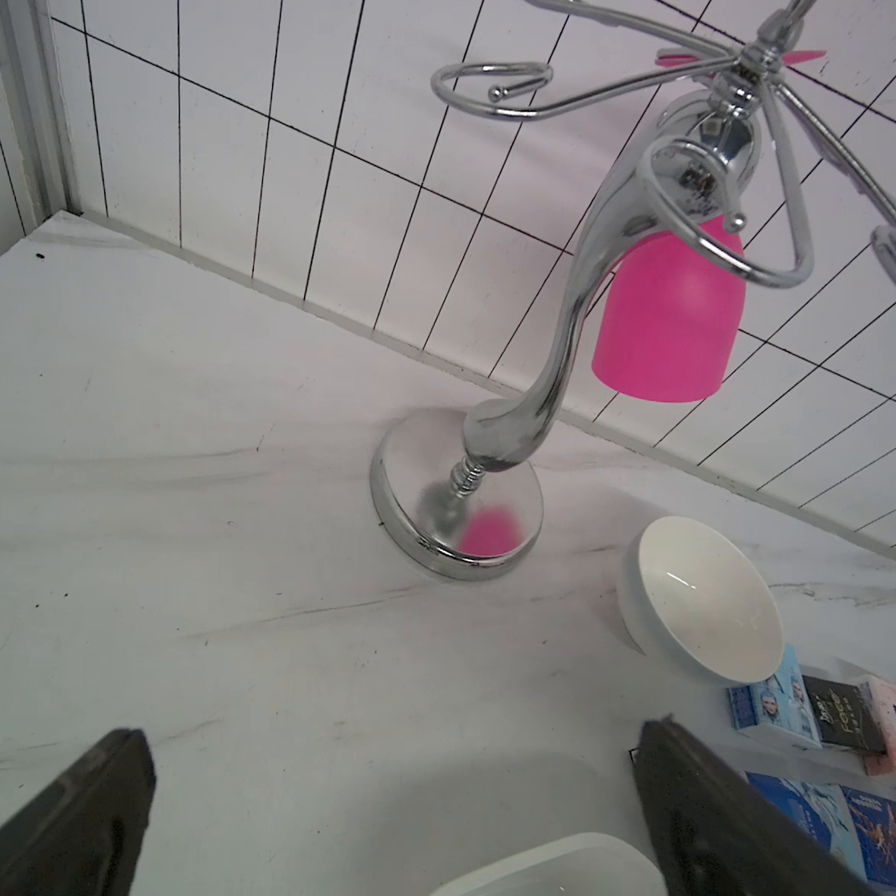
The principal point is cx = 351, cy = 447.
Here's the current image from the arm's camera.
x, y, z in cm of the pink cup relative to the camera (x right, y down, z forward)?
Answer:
(17.1, -8.1, 29.2)
